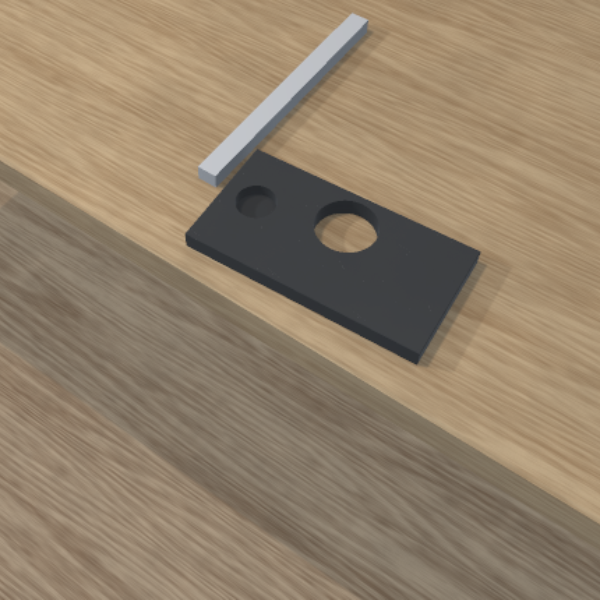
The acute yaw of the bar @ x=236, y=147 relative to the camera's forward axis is 31 deg.
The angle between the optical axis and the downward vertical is 33 deg.
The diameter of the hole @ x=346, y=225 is 1.6in.
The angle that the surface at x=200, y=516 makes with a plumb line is 90 deg.
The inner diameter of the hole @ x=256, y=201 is 1.0in.
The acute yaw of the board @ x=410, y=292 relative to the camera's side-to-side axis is 31 deg.
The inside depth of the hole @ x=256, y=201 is 0.3in.
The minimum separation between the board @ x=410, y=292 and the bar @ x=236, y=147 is 0.3in.
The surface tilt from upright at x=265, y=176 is 90 deg.
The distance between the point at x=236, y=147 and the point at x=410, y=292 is 6.0in.
